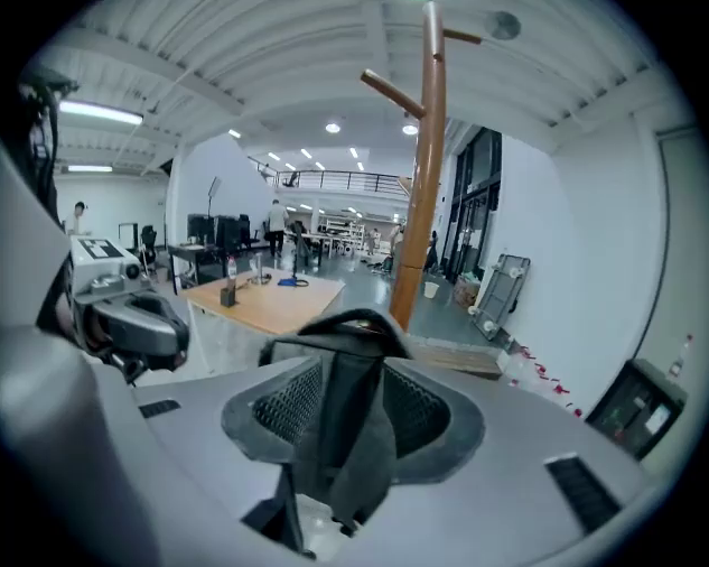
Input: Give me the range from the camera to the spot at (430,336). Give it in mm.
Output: About 1867 mm.
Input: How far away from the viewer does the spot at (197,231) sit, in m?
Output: It's 2.66 m away.
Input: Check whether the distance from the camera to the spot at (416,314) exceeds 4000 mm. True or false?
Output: False.
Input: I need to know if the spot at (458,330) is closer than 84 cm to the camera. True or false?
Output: False.
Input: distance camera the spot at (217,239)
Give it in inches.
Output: Approximately 132 in.
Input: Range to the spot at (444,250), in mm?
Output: Close to 5053 mm.
